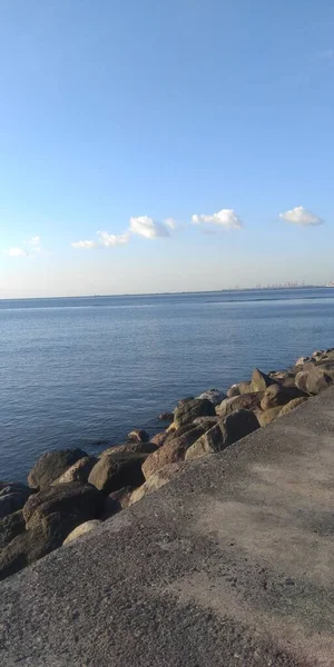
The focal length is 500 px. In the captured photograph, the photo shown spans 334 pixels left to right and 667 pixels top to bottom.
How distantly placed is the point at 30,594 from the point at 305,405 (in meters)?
5.80

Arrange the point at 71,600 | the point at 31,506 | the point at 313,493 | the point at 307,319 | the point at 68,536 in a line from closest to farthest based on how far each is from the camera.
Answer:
the point at 71,600, the point at 313,493, the point at 68,536, the point at 31,506, the point at 307,319

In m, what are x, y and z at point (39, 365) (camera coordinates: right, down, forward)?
(-7.92, 1.97, 31.05)

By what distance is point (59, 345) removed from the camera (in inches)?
1700

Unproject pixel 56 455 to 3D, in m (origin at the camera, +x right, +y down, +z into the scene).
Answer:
(-2.47, 2.72, 11.16)

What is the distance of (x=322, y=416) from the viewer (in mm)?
7234

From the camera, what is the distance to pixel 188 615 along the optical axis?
9.25 ft

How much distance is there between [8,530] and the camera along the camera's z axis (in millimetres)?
6934

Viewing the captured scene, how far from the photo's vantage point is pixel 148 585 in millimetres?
3137

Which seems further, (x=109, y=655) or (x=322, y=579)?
(x=322, y=579)

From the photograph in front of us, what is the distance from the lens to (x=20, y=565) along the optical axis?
5922 millimetres

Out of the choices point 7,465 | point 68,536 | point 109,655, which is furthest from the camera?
point 7,465

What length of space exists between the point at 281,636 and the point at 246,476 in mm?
2333

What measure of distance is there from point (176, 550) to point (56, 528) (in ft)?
10.6

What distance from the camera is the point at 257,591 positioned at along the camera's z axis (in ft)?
9.84

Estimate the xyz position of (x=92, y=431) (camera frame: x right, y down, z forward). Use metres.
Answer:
(-2.32, 3.09, 15.67)

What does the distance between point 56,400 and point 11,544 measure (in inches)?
571

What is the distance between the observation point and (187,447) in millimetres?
8180

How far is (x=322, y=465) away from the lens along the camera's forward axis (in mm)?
5223

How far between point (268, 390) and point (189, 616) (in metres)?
8.57

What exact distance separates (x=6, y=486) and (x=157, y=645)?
8306 millimetres

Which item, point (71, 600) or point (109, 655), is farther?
point (71, 600)
